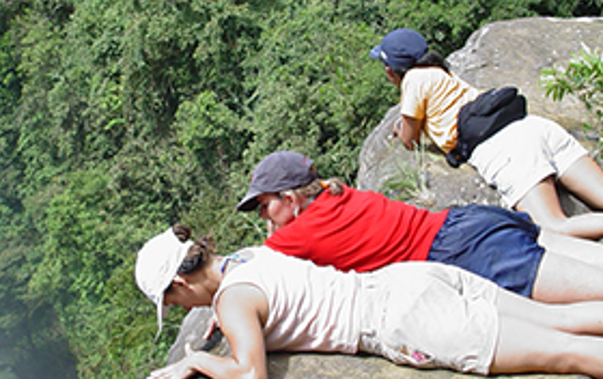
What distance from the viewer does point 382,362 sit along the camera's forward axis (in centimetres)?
374

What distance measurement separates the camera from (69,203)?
2029 centimetres

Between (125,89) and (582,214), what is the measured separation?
15046 millimetres

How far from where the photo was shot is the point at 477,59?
709cm

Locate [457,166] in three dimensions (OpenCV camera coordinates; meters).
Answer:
(0.99, -0.14, 5.53)

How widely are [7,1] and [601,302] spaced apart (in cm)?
2540

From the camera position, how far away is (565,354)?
3.42 meters

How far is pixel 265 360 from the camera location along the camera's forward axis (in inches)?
144

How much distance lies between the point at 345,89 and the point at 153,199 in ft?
24.7

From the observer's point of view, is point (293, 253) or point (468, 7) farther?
point (468, 7)

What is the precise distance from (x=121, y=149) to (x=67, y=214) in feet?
6.57

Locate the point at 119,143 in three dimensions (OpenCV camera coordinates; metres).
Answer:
(-4.37, -1.11, 20.83)

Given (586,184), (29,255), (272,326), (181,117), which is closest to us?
(272,326)

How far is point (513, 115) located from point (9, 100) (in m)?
25.7

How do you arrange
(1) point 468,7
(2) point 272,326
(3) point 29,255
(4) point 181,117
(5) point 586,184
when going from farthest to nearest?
(3) point 29,255, (4) point 181,117, (1) point 468,7, (5) point 586,184, (2) point 272,326

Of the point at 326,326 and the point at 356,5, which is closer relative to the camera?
the point at 326,326

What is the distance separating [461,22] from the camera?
45.1 ft

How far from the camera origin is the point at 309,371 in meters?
3.72

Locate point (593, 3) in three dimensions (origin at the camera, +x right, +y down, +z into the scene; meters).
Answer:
(5.27, -3.36, 15.70)

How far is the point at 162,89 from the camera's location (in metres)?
18.6

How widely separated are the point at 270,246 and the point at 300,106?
33.6 ft

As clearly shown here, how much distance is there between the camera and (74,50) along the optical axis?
21983 mm

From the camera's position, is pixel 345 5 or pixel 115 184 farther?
pixel 115 184
